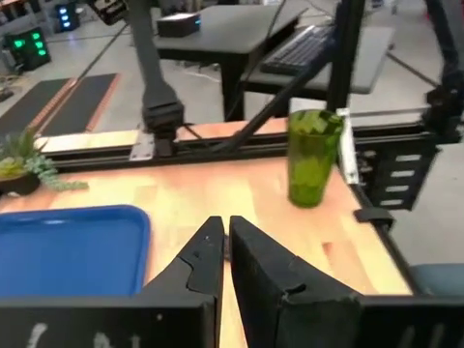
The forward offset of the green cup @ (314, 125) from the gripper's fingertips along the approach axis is 16 inches.
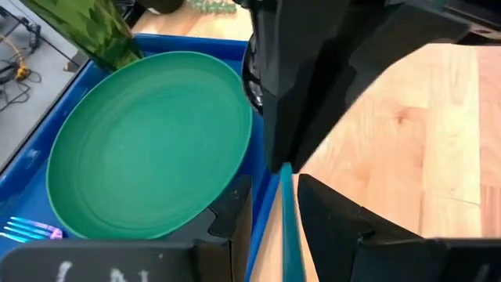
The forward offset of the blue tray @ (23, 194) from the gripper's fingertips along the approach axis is 8 inches.
